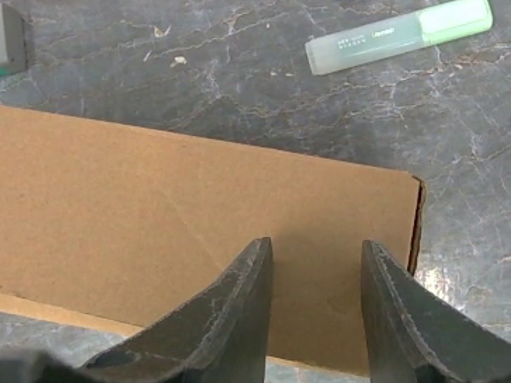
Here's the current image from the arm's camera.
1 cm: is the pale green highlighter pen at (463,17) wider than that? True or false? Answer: True
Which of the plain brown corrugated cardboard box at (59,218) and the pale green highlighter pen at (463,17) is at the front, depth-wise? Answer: Should be the plain brown corrugated cardboard box.
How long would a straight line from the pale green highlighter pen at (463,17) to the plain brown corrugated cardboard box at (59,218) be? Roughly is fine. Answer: It comes to 27 cm.
